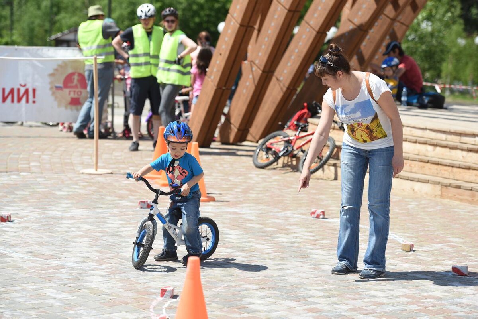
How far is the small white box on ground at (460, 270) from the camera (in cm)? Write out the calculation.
Opposite edges: (451, 270), (468, 270)
Physical size ~ 14.0 cm
Size in pixels = 468 - 451 = 17 px
Focal length ~ 760 px
Depth = focal length * physical size / size in pixels = 760 * 14.0 / 17 = 625.9 cm
